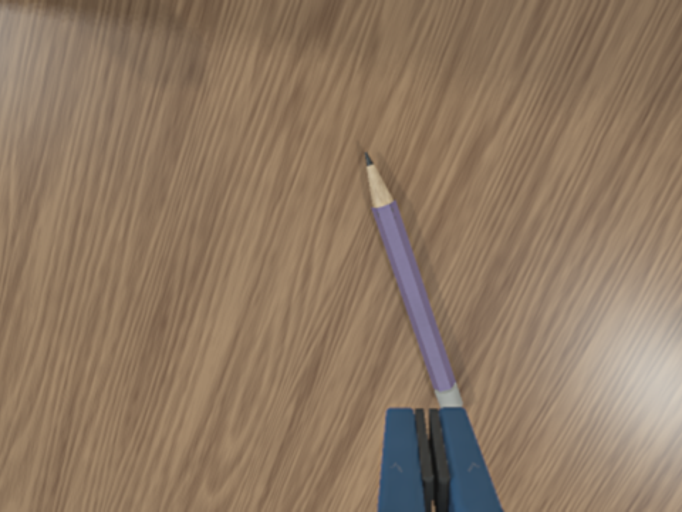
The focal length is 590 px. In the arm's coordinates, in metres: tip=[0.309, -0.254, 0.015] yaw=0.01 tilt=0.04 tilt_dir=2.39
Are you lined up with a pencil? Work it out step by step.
Pencil: pixel (412, 289)
Where the gripper would land: (413, 283)
Offset right in the picture ≈ 0.000 m
Offset up in the picture ≈ -0.002 m
Picture right, in the arm's axes = (cos(yaw), sin(yaw)) = (cos(0.01), sin(0.01)) = (1.000, 0.010)
Picture up, in the arm's axes = (-sin(yaw), cos(yaw)) = (-0.010, 1.000)
Move = offset right · picture right + offset up · picture up = 0.000 · (1.000, 0.010) + (-0.002) · (-0.010, 1.000) = (0.000, -0.002) m
Target = tip + move = (0.309, -0.254) + (0.000, -0.002) = (0.309, -0.256) m
Length of the move = √(0.000² + (-0.002)²) = 0.002 m
Lined up (within 0.02 m)? 0.002 < 0.02, so yes
